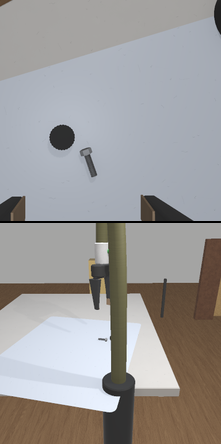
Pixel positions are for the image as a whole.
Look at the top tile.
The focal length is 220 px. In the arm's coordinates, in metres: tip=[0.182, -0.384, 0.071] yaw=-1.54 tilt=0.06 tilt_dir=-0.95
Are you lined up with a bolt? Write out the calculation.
Bolt: at (89, 160)
Spot straight below the gripper: (77, 165)
Gap right in the picture ≈ 0.013 m
Gap up in the picture ≈ 0.007 m
Picture right, in the arm's axes = (cos(yaw), sin(yaw)) = (cos(-1.54), sin(-1.54)) = (0.031, -1.000)
Picture up, in the arm's axes = (-sin(yaw), cos(yaw)) = (1.000, 0.031)
Move = gap right · picture right + gap up · picture up = 0.013 · (0.031, -1.000) + 0.007 · (1.000, 0.031) = (0.007, -0.013) m
Goal = tip + move = (0.182, -0.384) + (0.007, -0.013) = (0.189, -0.397) m
Distance to move = √(0.007² + (-0.013)²) = 0.015 m
Lined up (within 0.02 m)? 0.015 < 0.02, so yes
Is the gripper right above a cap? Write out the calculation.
Cap: at (62, 137)
Spot straight below the gripper: (77, 165)
Gap right in the picture ≈ -0.018 m
Gap up in the picture ≈ 0.035 m
Picture right, in the arm's axes = (cos(yaw), sin(yaw)) = (cos(-1.54), sin(-1.54)) = (0.031, -1.000)
Picture up, in the arm's axes = (-sin(yaw), cos(yaw)) = (1.000, 0.031)
Move = gap right · picture right + gap up · picture up = -0.018 · (0.031, -1.000) + 0.035 · (1.000, 0.031) = (0.034, 0.019) m
Goal = tip + move = (0.182, -0.384) + (0.034, 0.019) = (0.216, -0.365) m
Distance to move = √(0.034² + 0.019²) = 0.039 m
Lined up (within 0.02 m)? 0.039 ≥ 0.02, so no
